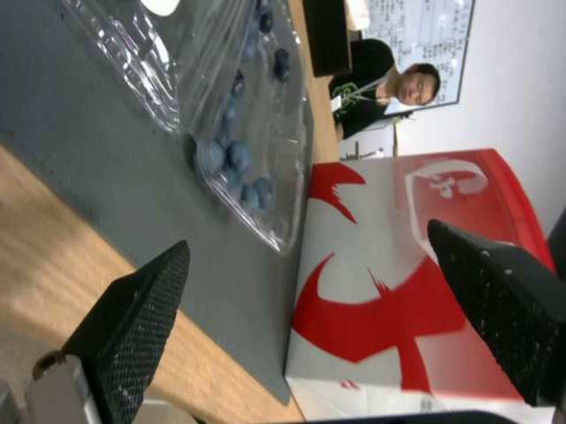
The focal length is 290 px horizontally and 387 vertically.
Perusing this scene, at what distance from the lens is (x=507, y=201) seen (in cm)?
34.9

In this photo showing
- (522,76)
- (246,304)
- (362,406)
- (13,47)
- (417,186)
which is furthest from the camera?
(522,76)

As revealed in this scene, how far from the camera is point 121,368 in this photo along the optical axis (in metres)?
0.072

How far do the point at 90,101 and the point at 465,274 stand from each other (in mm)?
153

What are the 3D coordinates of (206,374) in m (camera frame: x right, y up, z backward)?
(-0.048, -0.076, -0.182)

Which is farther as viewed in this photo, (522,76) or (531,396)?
(522,76)

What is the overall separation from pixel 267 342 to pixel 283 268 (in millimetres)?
77

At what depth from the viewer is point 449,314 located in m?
0.308

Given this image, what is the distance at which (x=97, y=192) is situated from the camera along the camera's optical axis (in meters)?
0.120

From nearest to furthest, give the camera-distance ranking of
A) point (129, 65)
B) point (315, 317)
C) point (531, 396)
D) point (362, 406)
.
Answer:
point (531, 396)
point (129, 65)
point (362, 406)
point (315, 317)

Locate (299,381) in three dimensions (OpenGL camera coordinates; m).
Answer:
(0.019, -0.140, -0.323)

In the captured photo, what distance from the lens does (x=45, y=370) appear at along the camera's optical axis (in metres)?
0.063

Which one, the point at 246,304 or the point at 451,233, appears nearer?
the point at 451,233

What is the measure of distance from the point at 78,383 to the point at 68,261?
0.057 m

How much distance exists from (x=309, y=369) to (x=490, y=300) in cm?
26.6

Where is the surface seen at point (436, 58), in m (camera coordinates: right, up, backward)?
(1.347, 1.033, -2.492)

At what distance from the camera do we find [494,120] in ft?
8.840

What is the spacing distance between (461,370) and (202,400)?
254mm

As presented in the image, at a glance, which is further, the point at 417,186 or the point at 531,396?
the point at 417,186

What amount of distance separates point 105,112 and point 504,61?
3.167 metres

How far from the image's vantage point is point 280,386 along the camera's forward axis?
0.313m

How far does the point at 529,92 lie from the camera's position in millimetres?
2509

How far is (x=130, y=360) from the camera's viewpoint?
76 millimetres
